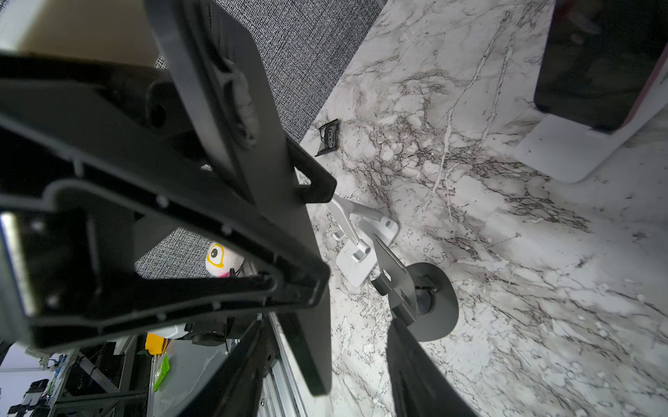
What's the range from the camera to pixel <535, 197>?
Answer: 9.6 inches.
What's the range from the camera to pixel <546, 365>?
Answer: 7.8 inches.
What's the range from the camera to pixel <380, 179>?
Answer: 15.6 inches.
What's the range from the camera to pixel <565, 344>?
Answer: 7.7 inches.
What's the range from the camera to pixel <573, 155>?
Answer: 9.0 inches.
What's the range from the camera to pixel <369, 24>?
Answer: 24.4 inches.
